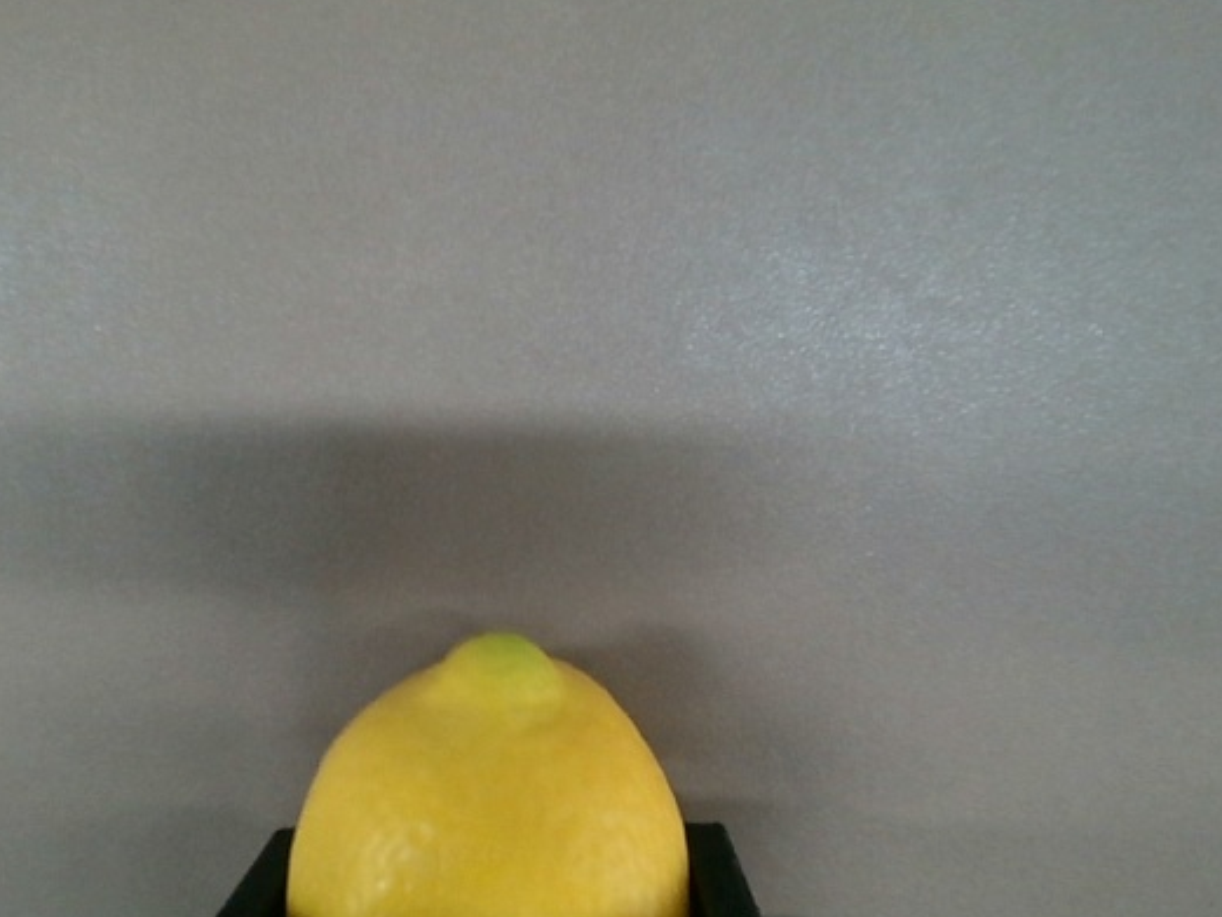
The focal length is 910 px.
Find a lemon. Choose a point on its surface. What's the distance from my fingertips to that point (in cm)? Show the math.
Where the fingertips would meet: at (499, 864), depth ≈ 16.4 cm
Lemon: at (489, 871), depth ≈ 12.2 cm
Forward = object depth − fingertip depth = 12.2 − 16.4 = -4.2 cm
Right of the fingertips ≈ 0.1 cm
Down from the fingertips ≈ -1.4 cm
Distance = √(forward² + right² + down²) = √((-4.2)² + 0.1² + (-1.4)²) = 4.4 cm
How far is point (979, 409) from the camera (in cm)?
15.0
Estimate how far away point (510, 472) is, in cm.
15.7
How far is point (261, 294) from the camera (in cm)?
15.6
